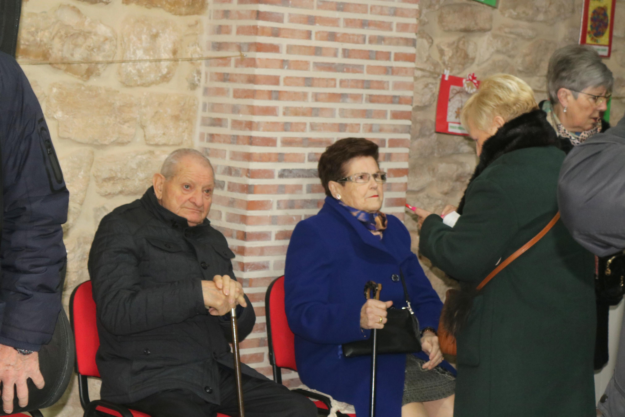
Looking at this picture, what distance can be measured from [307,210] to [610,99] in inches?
134

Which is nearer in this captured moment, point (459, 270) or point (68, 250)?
point (459, 270)

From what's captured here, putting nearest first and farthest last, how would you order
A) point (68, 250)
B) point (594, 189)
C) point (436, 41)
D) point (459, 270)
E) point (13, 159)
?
point (594, 189)
point (13, 159)
point (459, 270)
point (68, 250)
point (436, 41)

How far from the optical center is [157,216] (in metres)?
5.29

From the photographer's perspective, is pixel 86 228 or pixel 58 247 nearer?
pixel 58 247

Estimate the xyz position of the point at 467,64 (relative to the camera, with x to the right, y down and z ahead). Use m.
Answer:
(0.93, -0.86, 7.91)

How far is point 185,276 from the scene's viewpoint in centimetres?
519

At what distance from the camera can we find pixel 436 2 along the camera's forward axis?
7641mm

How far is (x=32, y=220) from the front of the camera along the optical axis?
3.19 m

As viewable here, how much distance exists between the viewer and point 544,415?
4.64 meters

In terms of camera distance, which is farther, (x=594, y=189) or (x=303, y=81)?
(x=303, y=81)

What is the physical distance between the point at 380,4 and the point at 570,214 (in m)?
4.13

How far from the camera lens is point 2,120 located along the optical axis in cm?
307

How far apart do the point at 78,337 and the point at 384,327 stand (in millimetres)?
1331

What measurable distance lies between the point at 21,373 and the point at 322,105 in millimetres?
3302

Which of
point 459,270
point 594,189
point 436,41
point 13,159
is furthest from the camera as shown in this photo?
point 436,41

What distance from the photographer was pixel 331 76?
6.38 meters

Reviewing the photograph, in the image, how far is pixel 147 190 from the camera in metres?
5.47

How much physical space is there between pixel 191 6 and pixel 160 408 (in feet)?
7.66

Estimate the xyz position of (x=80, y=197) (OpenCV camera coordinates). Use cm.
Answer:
(-103, -5, 583)

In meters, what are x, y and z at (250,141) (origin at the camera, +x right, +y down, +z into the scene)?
(-0.28, -0.30, 6.04)

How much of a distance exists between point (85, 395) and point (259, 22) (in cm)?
196

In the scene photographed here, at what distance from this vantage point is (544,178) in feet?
15.2
